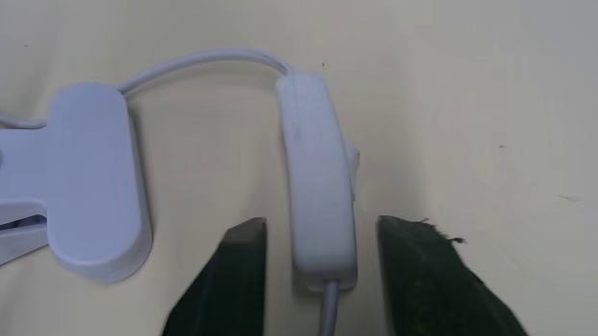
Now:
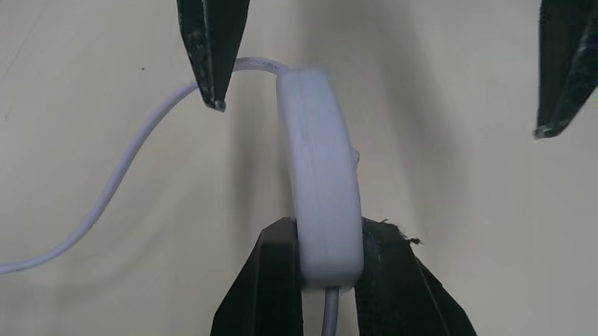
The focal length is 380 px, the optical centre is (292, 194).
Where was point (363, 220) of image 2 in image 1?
on the gripper
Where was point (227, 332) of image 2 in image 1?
on the gripper
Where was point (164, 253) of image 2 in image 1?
[193, 7]
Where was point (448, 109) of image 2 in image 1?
out of view
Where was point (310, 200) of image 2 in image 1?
moved
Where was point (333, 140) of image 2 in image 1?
moved
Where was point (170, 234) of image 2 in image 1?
out of view
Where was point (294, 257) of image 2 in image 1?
on the gripper
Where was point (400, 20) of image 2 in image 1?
out of view
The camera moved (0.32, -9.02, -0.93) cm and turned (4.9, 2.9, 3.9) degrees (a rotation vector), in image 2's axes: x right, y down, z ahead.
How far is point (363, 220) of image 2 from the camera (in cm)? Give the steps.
Same point in image 1: it moves with the camera, so can't triangulate
Estimated depth ≈ 8.2 cm
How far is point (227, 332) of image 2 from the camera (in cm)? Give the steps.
Same point in image 1: it moves with the camera, so can't triangulate
Estimated depth ≈ 6.4 cm
